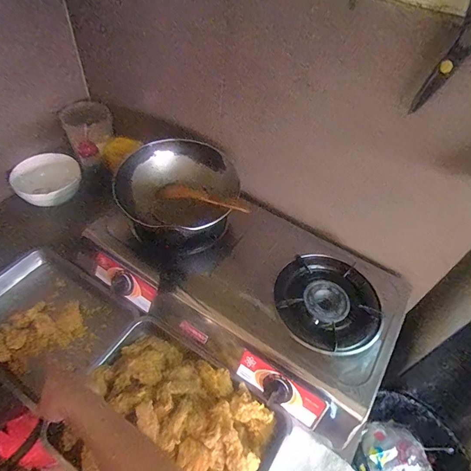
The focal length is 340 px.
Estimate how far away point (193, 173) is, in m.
0.79
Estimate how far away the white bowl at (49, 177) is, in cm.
101.5
